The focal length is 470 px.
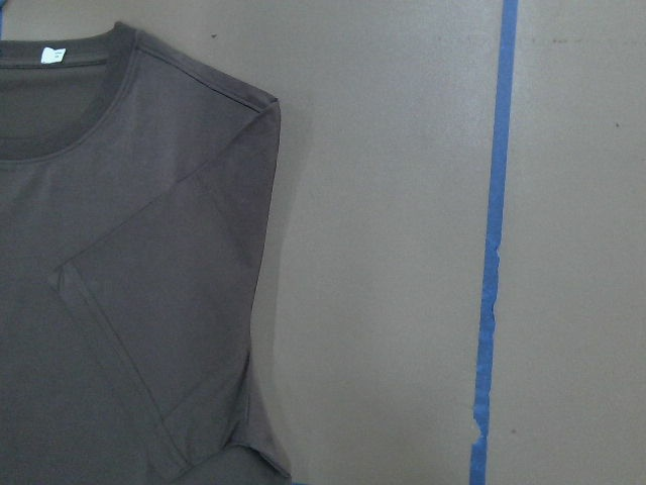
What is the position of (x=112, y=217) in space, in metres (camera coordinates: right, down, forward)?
(-0.160, -0.018, 0.353)

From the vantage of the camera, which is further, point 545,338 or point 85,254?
point 85,254

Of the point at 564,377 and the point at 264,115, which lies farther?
the point at 264,115

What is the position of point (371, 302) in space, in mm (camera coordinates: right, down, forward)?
(33, 43, 326)

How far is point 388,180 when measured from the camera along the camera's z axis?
1.090 feet

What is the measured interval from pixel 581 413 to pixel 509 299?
0.086m

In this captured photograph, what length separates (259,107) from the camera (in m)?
0.346

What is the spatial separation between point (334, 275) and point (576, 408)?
0.594 ft

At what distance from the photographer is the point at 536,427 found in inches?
12.05

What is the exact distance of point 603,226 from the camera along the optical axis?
1.023 feet

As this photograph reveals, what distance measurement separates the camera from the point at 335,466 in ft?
1.047

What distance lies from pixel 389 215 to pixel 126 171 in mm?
201

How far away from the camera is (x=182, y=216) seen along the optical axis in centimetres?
34.7

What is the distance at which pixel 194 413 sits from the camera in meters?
0.331

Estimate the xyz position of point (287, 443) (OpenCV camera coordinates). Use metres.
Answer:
(-0.026, 0.140, 0.324)

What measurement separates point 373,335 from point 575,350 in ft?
0.435

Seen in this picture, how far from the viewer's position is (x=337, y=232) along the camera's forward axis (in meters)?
0.333

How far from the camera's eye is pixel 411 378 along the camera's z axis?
31.8cm

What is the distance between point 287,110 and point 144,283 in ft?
0.543

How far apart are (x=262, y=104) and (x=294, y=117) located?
0.025 m

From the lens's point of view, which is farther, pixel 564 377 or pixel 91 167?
pixel 91 167
